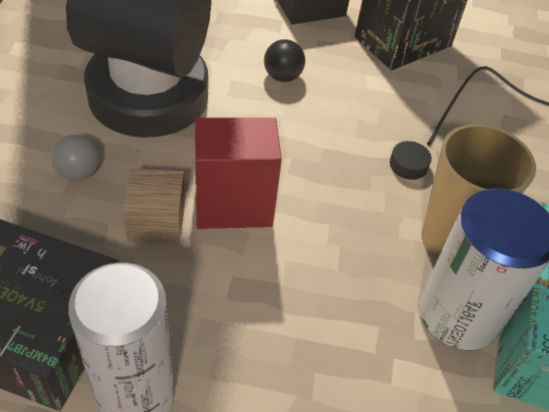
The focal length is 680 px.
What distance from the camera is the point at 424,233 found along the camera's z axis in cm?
57.6

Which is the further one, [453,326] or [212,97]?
[212,97]

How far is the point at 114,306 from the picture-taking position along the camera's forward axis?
37.2 cm

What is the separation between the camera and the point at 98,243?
1.831 ft

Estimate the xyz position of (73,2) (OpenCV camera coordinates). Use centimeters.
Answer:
(-16.6, -16.8, 55.9)

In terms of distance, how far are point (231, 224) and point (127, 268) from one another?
0.633ft

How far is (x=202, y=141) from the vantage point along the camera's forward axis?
52.0 centimetres

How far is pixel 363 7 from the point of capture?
0.723 metres

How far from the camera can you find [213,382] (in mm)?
491

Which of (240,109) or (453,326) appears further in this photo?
(240,109)

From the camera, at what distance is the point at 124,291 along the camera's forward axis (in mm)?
378

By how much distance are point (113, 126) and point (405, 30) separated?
0.307 m

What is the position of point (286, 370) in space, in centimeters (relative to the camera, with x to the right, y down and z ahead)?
(0.9, 12.1, 50.1)

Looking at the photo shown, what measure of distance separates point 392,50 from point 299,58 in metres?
0.107

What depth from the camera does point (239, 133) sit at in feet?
1.735

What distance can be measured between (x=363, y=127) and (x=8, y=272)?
35.9cm

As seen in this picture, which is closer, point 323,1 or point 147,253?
point 147,253
